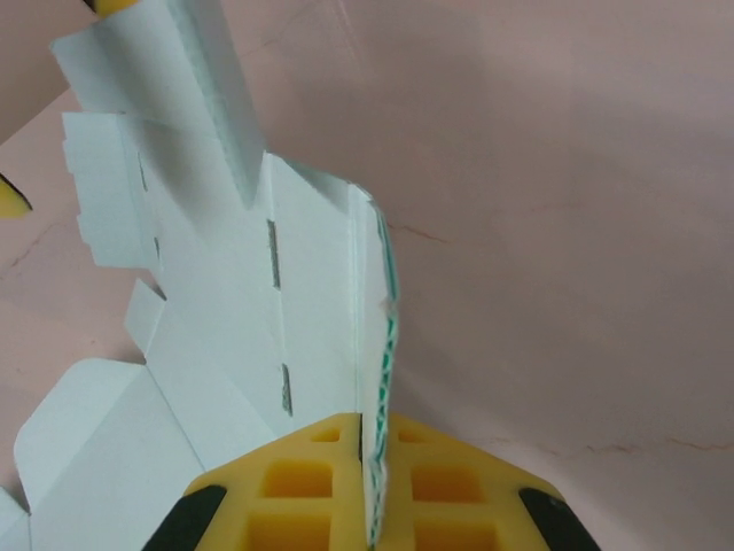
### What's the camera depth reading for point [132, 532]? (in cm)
~22.0 centimeters

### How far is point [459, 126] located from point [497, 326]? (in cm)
~13.1 centimeters

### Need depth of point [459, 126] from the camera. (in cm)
~27.4 centimeters

